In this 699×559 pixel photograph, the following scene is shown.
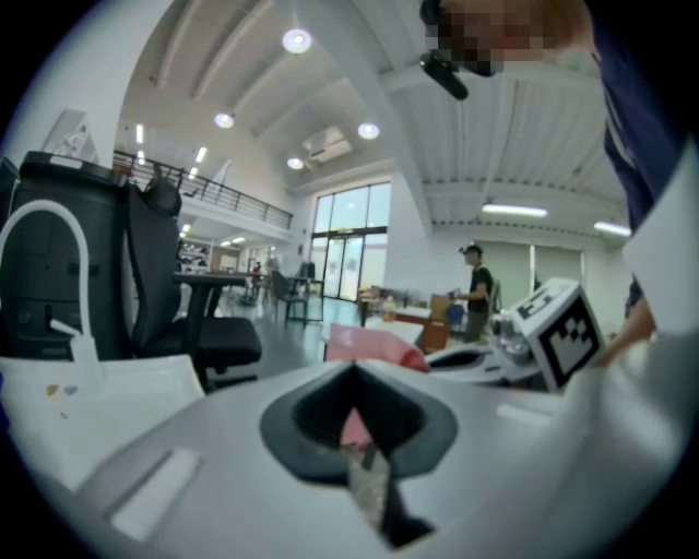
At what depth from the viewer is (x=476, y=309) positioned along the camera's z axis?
165.9 centimetres

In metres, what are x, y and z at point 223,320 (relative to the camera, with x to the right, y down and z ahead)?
(-0.710, 0.225, 0.770)

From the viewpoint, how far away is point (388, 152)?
166.09 inches

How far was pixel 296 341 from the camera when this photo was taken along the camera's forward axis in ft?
5.734

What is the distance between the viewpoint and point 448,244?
3818 millimetres

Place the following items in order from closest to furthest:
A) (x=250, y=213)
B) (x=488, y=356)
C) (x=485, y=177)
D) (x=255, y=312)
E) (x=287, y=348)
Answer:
(x=488, y=356) < (x=287, y=348) < (x=485, y=177) < (x=255, y=312) < (x=250, y=213)

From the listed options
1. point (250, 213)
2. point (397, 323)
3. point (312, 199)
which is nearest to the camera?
point (397, 323)

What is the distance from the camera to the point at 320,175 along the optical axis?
5.403m

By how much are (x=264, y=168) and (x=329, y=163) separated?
241.0 centimetres

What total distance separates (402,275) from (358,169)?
3698mm

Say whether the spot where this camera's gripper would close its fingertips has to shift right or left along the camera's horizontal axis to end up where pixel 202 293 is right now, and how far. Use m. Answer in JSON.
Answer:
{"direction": "left", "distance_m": 0.450}

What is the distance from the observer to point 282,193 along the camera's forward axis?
19.600 ft

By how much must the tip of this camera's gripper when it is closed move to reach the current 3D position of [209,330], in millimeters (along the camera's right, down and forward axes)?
(-650, 174, 483)

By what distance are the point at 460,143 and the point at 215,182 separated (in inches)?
247.44

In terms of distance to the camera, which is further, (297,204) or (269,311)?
(297,204)

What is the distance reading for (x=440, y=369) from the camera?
14.0 centimetres

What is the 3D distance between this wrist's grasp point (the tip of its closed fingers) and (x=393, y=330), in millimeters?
977

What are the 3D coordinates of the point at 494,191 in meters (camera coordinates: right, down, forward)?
(2.380, -1.476, 2.019)

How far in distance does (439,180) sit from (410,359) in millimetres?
3105

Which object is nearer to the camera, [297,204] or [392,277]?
[392,277]

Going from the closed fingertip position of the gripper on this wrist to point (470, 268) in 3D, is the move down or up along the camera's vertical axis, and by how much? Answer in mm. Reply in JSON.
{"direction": "up", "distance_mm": 355}

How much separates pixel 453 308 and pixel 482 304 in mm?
2101

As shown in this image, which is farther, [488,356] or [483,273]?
[483,273]

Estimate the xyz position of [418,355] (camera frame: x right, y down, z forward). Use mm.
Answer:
(72, 80, 159)

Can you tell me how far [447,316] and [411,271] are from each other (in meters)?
1.454

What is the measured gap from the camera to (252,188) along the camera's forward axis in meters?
4.942

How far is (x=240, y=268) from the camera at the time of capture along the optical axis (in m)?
5.291
